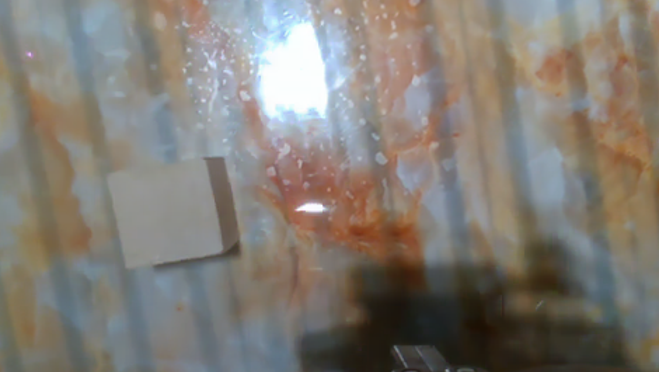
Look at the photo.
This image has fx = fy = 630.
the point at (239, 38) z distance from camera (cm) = 42
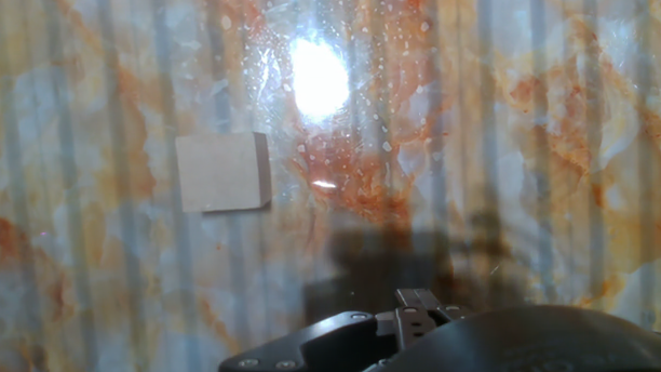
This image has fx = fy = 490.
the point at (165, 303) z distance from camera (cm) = 43
